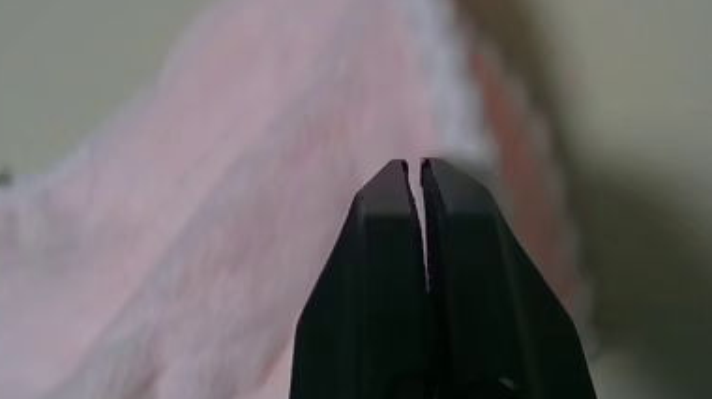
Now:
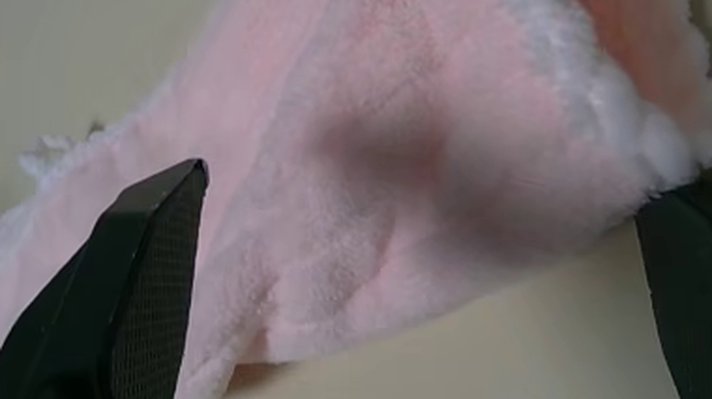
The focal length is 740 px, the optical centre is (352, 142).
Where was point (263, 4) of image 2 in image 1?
[186, 102]
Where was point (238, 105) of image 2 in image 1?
[147, 192]
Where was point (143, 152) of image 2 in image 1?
[44, 218]
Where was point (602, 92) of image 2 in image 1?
hidden
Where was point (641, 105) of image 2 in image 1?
hidden
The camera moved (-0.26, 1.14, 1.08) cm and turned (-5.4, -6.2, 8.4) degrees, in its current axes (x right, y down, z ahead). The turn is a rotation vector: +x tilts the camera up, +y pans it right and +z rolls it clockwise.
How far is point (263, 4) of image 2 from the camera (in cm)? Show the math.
Same point in image 1: (186, 102)
Lens distortion: small
With the camera's turn undone = (186, 102) rotated by (5.4, 6.2, -8.4) degrees = (258, 52)
Shift in y = 52 - 4 = 48 px
Pixels from centre = 52 - 142 = -90 px
Depth = (focal length · move down - pixels from centre · move ahead) / shift = (740 · 1.14 - (-90) · 1.08) / 48 = (843.6 - (-97.2)) / 48 = 940.8 / 48 = 19.6 cm
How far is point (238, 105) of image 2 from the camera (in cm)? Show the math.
Same point in image 1: (147, 192)
Lens distortion: small
With the camera's turn undone = (147, 192) rotated by (5.4, 6.2, -8.4) degrees = (236, 145)
Shift in y = 145 - 105 = 40 px
Pixels from centre = 145 - 142 = 3 px
Depth = (focal length · move down - pixels from centre · move ahead) / shift = (740 · 1.14 - 3 · 1.08) / 40 = (843.6 - 3.24) / 40 = 840.36 / 40 = 21.0 cm
